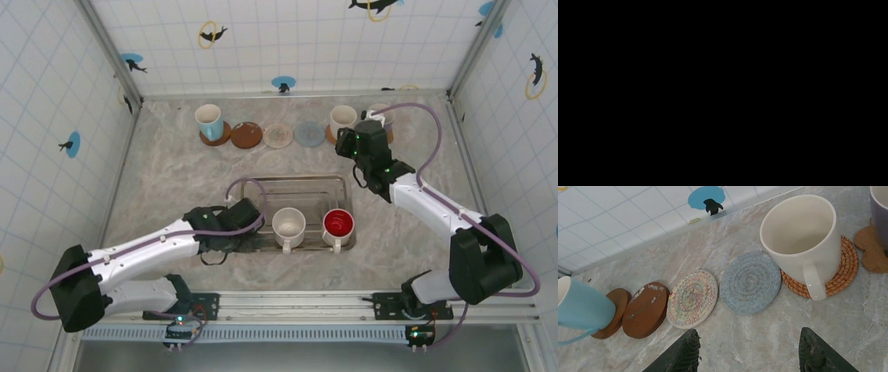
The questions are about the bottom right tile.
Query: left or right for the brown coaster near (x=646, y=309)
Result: Left.
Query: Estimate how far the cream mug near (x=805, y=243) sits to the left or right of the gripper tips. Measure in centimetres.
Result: Right by 7.8 cm.
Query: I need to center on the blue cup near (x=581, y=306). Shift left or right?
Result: Left.
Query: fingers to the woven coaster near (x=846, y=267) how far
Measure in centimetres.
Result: Approx. 24.2 cm.
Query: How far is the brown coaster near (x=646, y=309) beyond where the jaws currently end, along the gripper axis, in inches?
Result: Approx. 10.4 in.
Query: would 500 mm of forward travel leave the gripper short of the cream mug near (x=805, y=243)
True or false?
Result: False.
